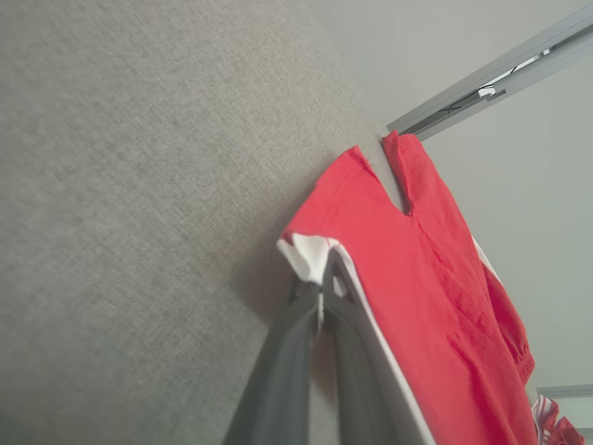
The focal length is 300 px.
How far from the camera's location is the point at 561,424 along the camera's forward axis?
0.385 m

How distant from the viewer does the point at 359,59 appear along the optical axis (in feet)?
1.867

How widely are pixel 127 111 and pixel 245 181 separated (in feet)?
0.177

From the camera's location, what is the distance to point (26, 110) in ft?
0.320

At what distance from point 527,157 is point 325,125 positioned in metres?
0.547

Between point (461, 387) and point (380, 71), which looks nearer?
point (461, 387)

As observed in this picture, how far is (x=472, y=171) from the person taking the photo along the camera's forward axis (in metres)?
0.618

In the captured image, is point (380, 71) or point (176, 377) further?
point (380, 71)

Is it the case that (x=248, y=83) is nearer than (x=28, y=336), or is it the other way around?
(x=28, y=336)

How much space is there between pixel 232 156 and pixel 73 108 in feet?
0.201

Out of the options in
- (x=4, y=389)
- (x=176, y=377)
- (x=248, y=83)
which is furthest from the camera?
(x=248, y=83)

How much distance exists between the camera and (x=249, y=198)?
14.6 cm

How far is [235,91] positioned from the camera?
0.541 feet

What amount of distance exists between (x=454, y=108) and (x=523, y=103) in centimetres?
11.7

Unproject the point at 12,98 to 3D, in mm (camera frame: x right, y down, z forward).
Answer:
(-87, -38, 96)

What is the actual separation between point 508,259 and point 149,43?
82.1cm

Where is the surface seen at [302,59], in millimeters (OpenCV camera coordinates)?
(5, -129, 239)

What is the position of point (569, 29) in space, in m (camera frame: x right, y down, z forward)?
(0.427, -0.304, 0.419)

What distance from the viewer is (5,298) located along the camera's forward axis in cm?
8.2

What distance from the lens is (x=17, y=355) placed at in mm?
81

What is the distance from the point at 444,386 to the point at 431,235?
11.8cm

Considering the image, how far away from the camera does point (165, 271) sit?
11.1cm

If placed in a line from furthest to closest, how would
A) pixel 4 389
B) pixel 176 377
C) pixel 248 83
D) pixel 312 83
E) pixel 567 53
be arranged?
pixel 567 53 > pixel 312 83 > pixel 248 83 > pixel 176 377 > pixel 4 389
